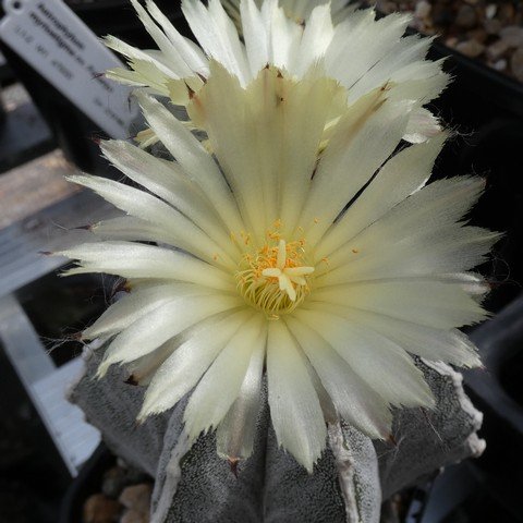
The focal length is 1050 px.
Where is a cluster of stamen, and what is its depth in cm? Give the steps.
Pixel: (275, 276)
Endpoints: (262, 309), (289, 242)
Apparent size = √((289 - 262)² + (309 - 242)²) = 72 px
Real size ≈ 1.0 cm
Distance = focal length × real size / apparent size = 1050 × 1.0 / 72 = 14.6 cm
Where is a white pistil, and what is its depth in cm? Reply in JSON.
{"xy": [287, 272], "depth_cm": 14.4}
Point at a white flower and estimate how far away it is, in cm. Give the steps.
Pixel: (284, 260)
Endpoints: (69, 251), (484, 283)
Apparent size = √((484 - 69)² + (283 - 251)²) = 416 px
Real size ≈ 5.4 cm
Distance = focal length × real size / apparent size = 1050 × 5.4 / 416 = 13.6 cm
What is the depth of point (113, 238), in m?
0.136
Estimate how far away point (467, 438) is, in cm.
17.2
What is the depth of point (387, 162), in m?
0.137
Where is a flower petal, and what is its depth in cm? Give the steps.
Pixel: (146, 264)
Endpoints: (55, 253), (233, 279)
Apparent size = √((233 - 55)² + (279 - 253)²) = 180 px
Real size ≈ 2.3 cm
Distance = focal length × real size / apparent size = 1050 × 2.3 / 180 = 13.4 cm
